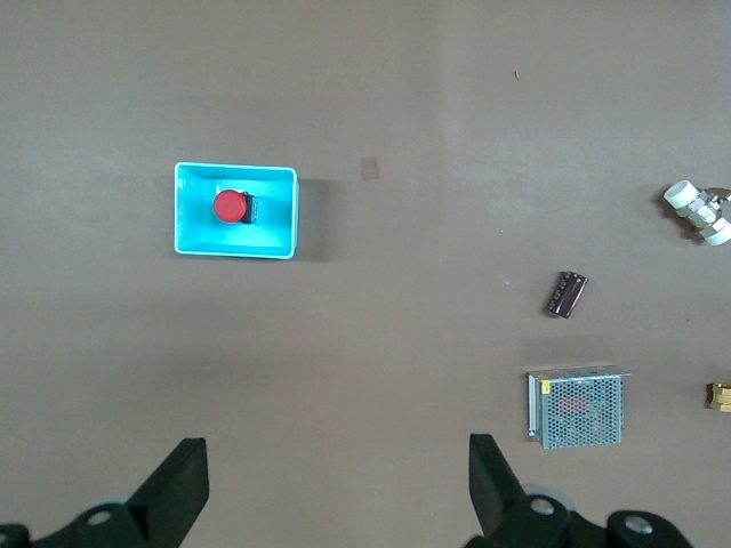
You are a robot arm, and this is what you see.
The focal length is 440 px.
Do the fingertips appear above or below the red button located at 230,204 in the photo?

below

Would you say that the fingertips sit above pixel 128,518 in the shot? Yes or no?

yes

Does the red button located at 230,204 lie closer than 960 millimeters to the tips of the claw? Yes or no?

yes

